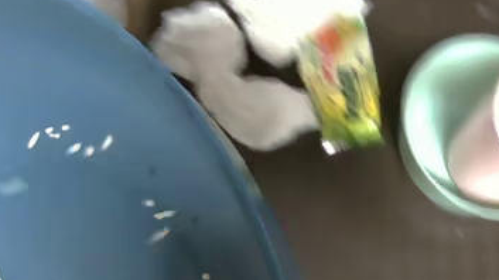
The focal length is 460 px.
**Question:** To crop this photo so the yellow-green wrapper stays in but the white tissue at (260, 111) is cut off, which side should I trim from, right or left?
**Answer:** left

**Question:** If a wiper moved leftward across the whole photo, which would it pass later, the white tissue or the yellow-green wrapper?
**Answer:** the white tissue

